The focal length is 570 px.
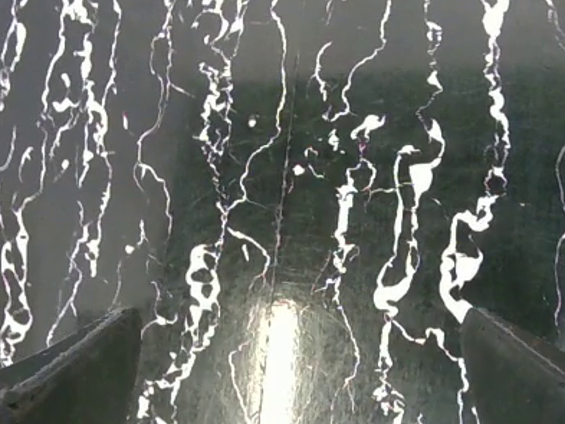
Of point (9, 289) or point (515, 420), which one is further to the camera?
point (9, 289)

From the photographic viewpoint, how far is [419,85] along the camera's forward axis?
35.8 cm

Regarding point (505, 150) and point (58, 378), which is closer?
point (58, 378)

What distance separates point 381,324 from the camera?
1.116 ft

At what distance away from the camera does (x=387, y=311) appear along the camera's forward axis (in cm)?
34.0

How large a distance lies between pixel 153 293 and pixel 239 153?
0.379 ft

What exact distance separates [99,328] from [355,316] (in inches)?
9.36

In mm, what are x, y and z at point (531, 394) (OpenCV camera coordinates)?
(47, 34, 101)

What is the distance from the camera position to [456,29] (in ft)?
1.17

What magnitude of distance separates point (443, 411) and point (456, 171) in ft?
0.47

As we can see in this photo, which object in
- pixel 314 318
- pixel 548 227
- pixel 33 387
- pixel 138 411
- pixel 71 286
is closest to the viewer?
pixel 33 387

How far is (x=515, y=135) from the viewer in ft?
1.09

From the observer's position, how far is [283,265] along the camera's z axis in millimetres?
368

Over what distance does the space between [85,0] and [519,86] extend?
336 millimetres

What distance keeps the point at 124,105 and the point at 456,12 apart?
244 mm

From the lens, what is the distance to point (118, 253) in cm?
41.2

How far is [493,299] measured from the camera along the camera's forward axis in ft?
1.05

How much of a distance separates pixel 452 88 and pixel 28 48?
0.34m

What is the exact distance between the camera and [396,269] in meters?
0.34

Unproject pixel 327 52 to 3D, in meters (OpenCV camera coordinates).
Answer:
(0.030, -0.106, 0.383)

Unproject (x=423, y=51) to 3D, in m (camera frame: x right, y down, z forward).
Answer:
(0.090, -0.102, 0.361)

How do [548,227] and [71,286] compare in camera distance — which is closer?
[548,227]

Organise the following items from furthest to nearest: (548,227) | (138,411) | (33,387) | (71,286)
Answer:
1. (71,286)
2. (138,411)
3. (548,227)
4. (33,387)
